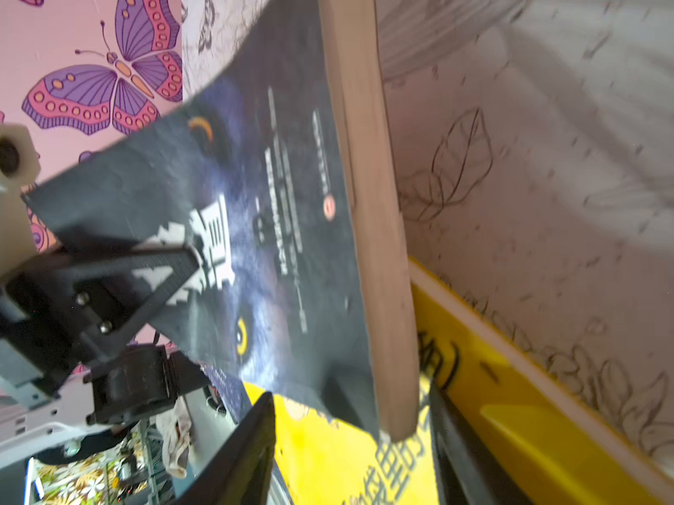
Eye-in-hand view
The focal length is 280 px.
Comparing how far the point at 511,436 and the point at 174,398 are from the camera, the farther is the point at 174,398.
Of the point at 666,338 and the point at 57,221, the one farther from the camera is the point at 57,221.
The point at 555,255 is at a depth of 11 centimeters.
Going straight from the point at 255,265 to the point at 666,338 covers 15 centimeters.
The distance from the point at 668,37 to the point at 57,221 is 29 centimeters.
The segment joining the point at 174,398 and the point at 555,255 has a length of 48 centimeters.
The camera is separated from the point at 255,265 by 13 centimeters.
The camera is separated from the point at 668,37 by 8 centimeters.
